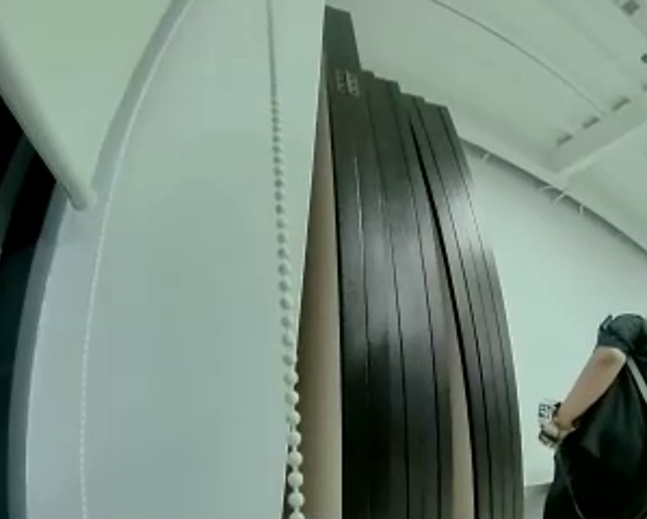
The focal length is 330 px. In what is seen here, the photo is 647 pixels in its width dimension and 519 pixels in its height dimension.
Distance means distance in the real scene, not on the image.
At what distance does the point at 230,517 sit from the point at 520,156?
2576 mm

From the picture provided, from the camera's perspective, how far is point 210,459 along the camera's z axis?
0.749 feet

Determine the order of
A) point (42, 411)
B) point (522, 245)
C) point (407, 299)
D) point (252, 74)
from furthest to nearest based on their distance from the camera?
point (522, 245) → point (407, 299) → point (252, 74) → point (42, 411)

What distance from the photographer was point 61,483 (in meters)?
0.179

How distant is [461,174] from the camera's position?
70.5 cm

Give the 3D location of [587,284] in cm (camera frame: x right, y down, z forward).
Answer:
(199.1, 5.5, 219.0)

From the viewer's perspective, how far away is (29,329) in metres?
0.214

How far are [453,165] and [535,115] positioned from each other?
1.819m

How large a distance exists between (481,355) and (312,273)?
37.0cm

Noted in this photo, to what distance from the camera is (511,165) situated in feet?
7.356

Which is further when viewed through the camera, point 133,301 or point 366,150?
point 366,150

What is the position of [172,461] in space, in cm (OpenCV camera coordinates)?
(-12.8, 16.3, 21.7)

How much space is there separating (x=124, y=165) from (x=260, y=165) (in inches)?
5.55

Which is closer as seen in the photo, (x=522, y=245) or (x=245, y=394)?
(x=245, y=394)

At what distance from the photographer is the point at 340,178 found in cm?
44.5

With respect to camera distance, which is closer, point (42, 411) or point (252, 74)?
point (42, 411)

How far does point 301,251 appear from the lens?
331mm

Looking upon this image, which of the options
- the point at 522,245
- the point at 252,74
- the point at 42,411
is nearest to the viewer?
the point at 42,411

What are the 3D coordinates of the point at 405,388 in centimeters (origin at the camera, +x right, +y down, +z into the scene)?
(13.3, 19.5, 47.7)

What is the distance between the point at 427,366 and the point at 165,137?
48.4 centimetres

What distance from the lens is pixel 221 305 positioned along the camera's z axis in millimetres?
286

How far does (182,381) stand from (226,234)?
145 millimetres

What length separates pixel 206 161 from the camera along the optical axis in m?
0.341
